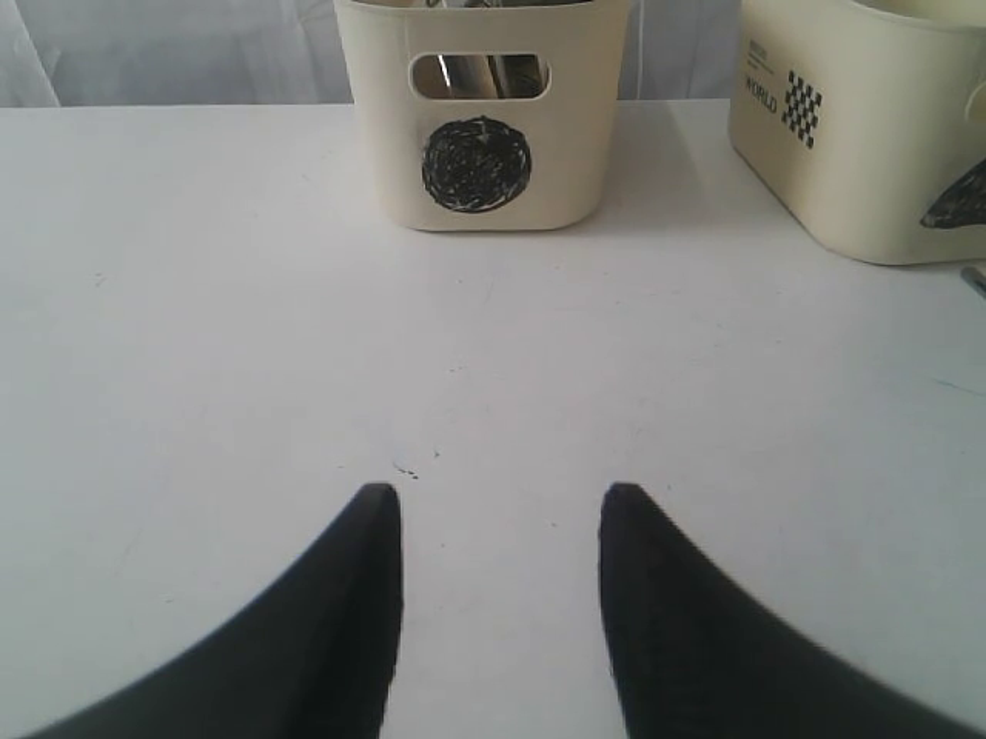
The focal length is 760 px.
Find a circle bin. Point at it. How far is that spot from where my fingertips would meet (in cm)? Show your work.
Where the fingertips would meet: pixel (501, 537), depth ≈ 12.0 cm
Circle bin: pixel (515, 162), depth ≈ 45.9 cm
Ahead = object depth − fingertip depth = 45.9 − 12.0 = 33.9 cm
Right of the fingertips ≈ 1.3 cm
Down from the fingertips ≈ -13.7 cm
Straight-line distance = √(ahead² + right² + down²) = √(33.9² + 1.3² + (-13.7)²) = 36.6 cm
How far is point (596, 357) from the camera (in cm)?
39.5
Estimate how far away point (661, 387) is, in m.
0.375
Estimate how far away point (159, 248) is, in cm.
49.6
